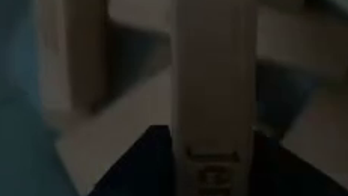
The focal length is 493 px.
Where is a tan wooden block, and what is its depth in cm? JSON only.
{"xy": [212, 142], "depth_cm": 8.2}
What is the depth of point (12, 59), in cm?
23.3
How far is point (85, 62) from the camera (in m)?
0.176
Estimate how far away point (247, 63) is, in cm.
8.0
